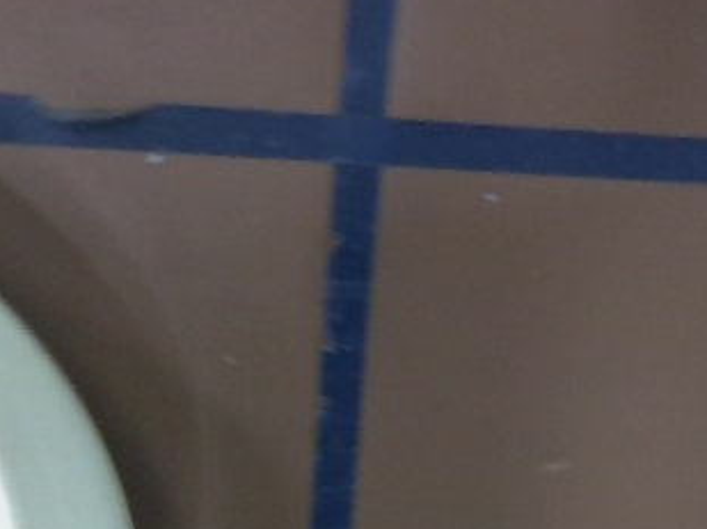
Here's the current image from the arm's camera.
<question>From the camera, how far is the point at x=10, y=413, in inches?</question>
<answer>That's 8.8 inches.</answer>
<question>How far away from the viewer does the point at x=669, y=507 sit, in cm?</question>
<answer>I'd estimate 24.4 centimeters.</answer>
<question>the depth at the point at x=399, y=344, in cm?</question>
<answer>The camera is 23.4 centimeters from the point at x=399, y=344.</answer>
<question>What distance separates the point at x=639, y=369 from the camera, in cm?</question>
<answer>Estimated at 23.5 centimeters.</answer>
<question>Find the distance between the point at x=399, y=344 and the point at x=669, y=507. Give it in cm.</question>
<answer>Somewhere around 7.7 centimeters.</answer>
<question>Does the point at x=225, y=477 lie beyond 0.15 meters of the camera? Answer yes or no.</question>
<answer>Yes.</answer>
